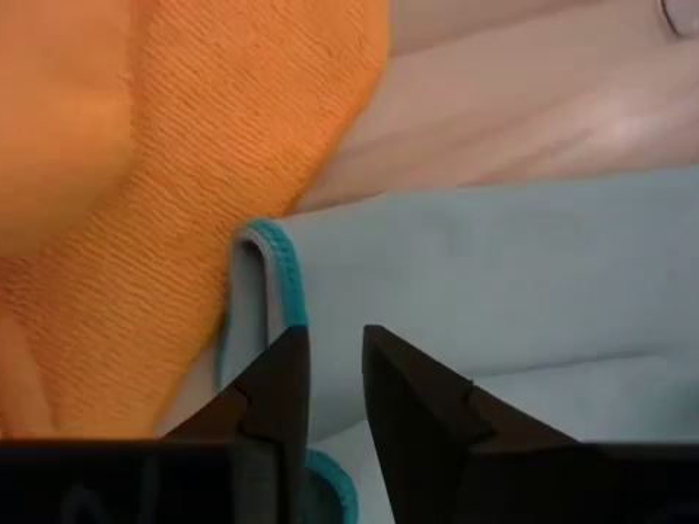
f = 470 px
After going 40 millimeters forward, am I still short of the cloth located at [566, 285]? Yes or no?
yes
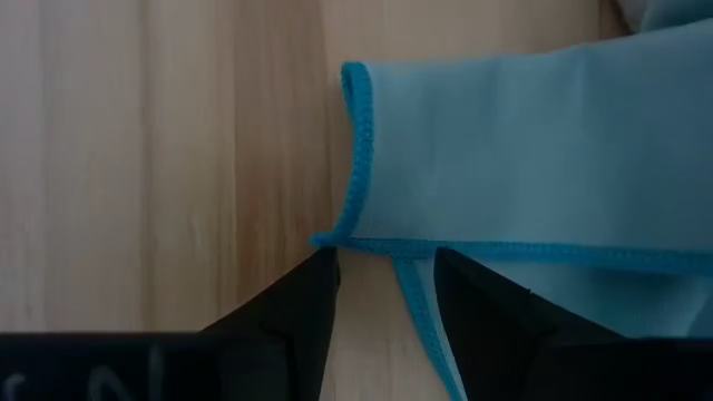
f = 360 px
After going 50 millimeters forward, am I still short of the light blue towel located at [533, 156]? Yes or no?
no
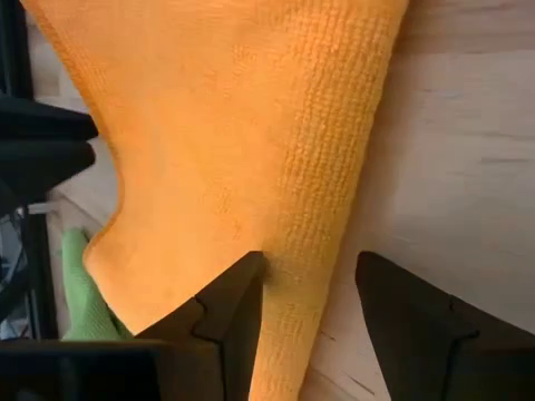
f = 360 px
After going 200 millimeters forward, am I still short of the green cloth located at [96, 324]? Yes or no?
no
